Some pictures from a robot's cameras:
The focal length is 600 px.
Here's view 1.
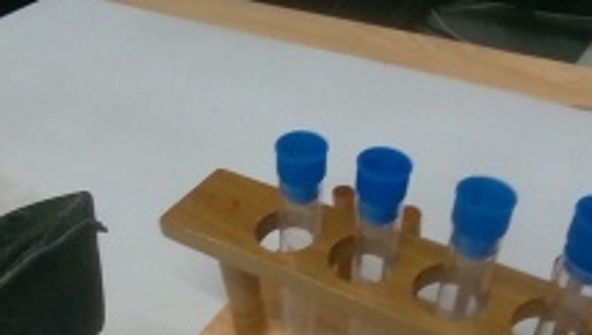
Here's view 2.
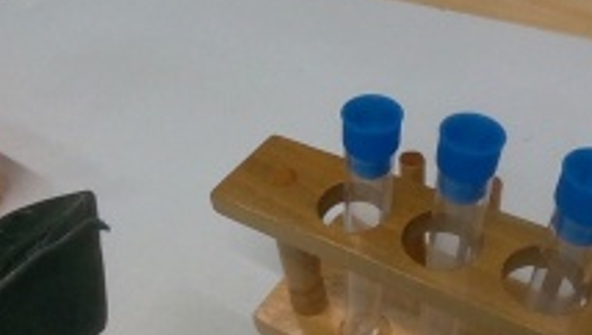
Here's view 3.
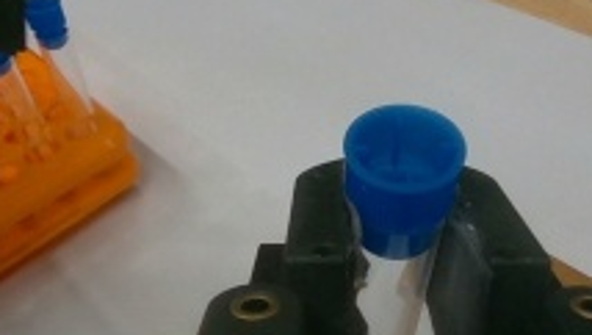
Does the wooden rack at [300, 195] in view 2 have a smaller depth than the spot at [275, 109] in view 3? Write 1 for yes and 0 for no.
1

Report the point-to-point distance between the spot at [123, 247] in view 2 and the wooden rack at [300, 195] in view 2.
15.0 centimetres

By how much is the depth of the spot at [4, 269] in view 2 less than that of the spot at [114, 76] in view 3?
36.3 centimetres

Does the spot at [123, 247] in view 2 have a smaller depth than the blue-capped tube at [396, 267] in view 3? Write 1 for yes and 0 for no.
0

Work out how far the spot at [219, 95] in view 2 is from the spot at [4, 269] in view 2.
33.6 centimetres

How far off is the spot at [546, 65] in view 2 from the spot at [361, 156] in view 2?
25.3 centimetres

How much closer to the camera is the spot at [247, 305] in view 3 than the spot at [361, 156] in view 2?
9.0 centimetres

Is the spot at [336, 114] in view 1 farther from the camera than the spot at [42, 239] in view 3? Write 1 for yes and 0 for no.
1

